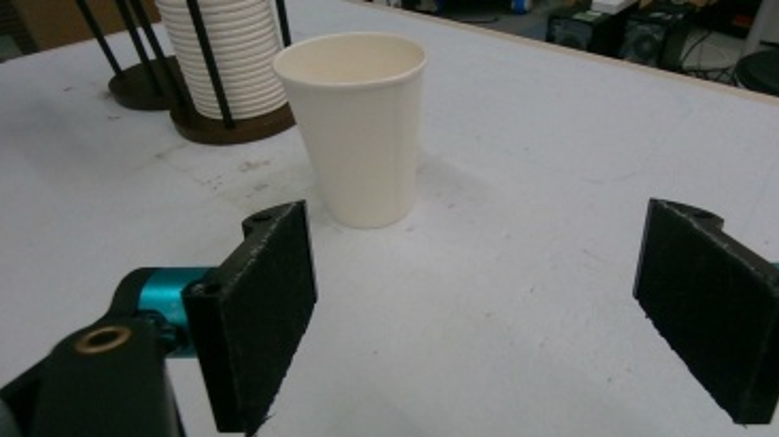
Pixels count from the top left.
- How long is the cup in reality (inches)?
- I make the cup about 4.1 inches.
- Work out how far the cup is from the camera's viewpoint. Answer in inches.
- 10.2 inches from the camera.
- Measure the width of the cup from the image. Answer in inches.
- Close to 2.4 inches.
